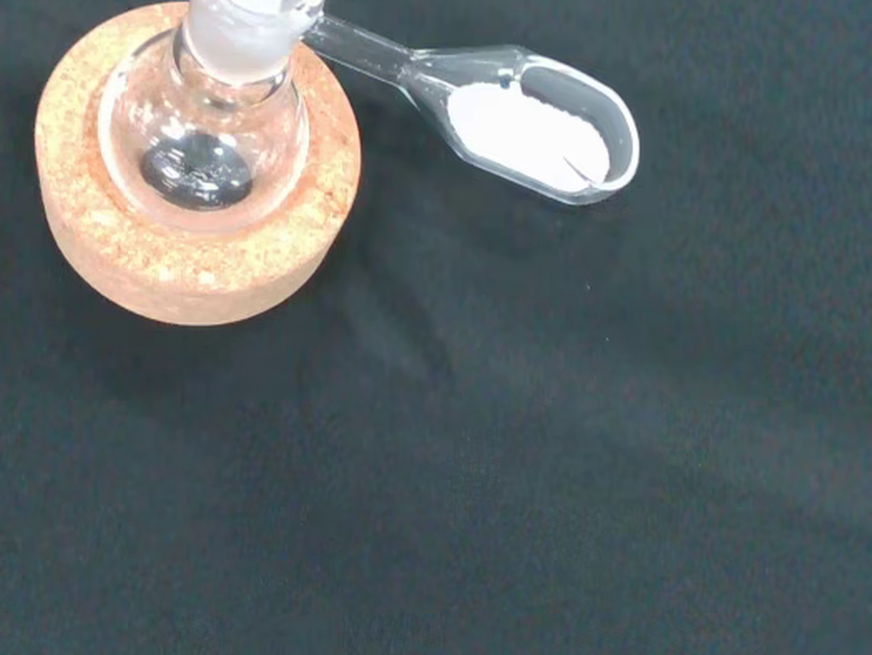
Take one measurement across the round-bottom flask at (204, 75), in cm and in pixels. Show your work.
Physical span ≈ 4.0 cm
Endpoints: (124, 59), (299, 94)
Apparent span = √((299 − 124)² + (94 − 59)²) = 178 px
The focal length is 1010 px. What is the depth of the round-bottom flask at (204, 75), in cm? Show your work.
Depth = focal length × physical span ÷ apparent span = 1010 × 4.0 ÷ 178 = 22.7 cm
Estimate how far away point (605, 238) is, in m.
0.30
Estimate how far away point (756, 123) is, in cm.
32.5
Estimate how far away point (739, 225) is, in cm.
31.0
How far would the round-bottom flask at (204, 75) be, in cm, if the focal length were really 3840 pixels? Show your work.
Depth = focal length × physical span ÷ apparent span = 3840 × 4.0 ÷ 178 = 86.3 cm
